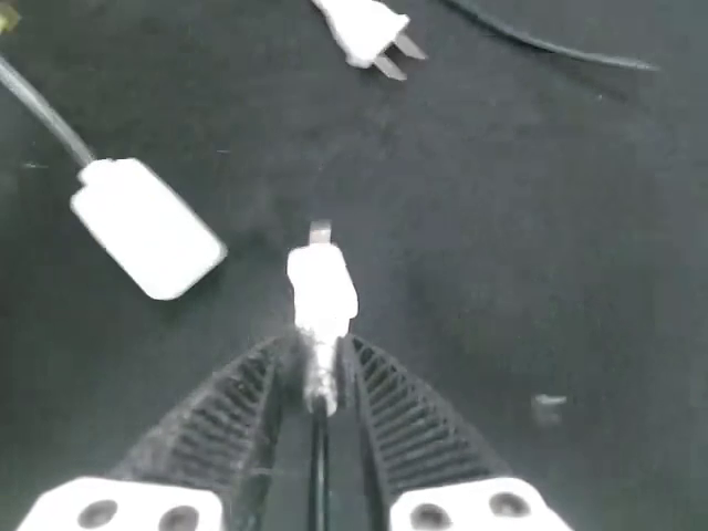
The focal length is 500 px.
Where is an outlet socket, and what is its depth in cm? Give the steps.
Pixel: (145, 226)
Endpoints: (88, 165), (197, 282)
Size in pixels = √((197 - 88)² + (282 - 165)²) = 160 px
Real size ≈ 5.8 cm
Distance from the camera = focal length × real size / size in pixels = 500 × 5.8 / 160 = 18.1 cm
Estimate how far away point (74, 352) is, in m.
0.194
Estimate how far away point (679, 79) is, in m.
0.219
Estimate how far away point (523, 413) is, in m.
0.217
